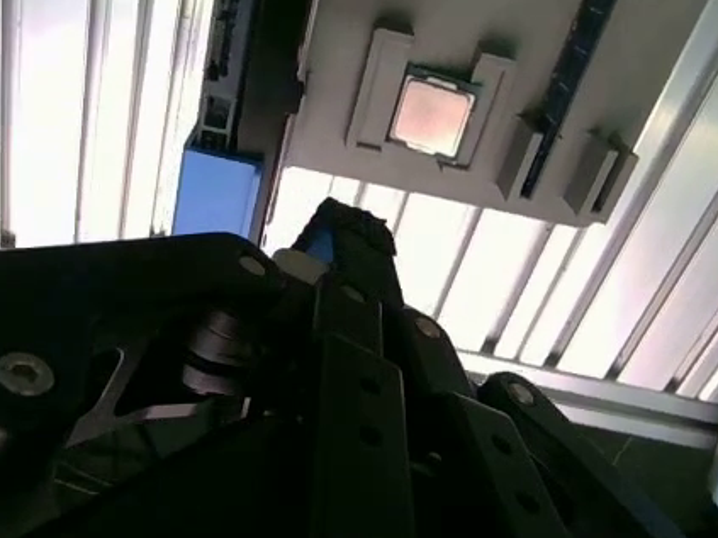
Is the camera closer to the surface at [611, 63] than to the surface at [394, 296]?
No
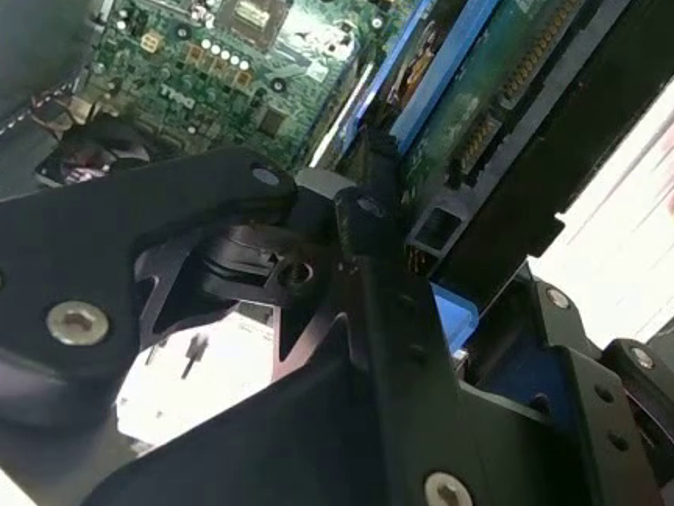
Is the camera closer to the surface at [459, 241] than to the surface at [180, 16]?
Yes
